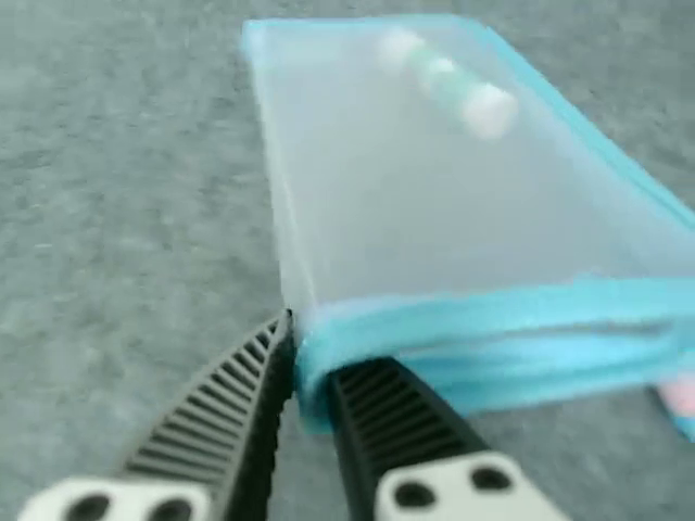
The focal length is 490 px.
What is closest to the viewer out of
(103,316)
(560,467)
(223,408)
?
(223,408)

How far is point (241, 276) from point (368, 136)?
86 millimetres

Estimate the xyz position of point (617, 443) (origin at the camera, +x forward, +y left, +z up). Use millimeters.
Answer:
(176, -96, -62)

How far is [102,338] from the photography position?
0.700 feet

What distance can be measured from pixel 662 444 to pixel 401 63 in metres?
0.197

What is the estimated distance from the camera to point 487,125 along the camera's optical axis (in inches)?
8.62

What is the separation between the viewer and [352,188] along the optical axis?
0.209 meters

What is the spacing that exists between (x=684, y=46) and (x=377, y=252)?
18.8 cm

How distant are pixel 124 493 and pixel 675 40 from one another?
292mm

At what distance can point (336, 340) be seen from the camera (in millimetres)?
107

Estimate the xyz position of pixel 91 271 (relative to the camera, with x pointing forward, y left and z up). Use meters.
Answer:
(0.225, 0.117, -0.001)

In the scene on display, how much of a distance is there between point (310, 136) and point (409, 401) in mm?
160

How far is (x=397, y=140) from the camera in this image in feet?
0.722

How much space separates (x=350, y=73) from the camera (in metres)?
0.244

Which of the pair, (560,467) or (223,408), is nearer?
(223,408)

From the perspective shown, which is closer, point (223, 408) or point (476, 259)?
point (223, 408)

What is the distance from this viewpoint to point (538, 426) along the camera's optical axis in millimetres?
179

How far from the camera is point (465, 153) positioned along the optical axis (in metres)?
0.213

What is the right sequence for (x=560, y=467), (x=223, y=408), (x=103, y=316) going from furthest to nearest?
(x=103, y=316)
(x=560, y=467)
(x=223, y=408)

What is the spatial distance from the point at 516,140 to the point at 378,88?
0.070 m

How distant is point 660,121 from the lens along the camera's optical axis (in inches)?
8.74

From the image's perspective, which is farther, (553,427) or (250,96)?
(250,96)

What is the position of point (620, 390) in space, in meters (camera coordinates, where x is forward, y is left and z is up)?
(0.182, -0.101, -0.045)
